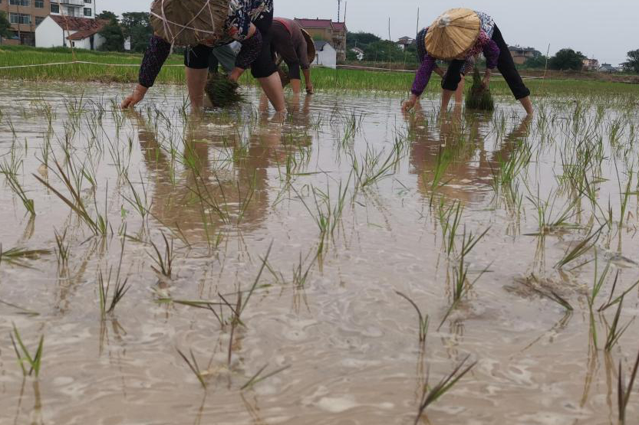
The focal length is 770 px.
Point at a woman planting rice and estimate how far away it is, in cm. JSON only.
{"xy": [209, 29], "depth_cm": 379.8}
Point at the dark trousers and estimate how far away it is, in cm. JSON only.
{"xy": [257, 66], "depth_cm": 432.4}
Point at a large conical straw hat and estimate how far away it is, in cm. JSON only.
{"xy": [191, 8], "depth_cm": 372.7}
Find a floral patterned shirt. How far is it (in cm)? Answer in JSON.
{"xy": [235, 25], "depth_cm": 390.6}
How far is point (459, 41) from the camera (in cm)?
502.5
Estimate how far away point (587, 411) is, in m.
1.474
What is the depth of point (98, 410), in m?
1.425
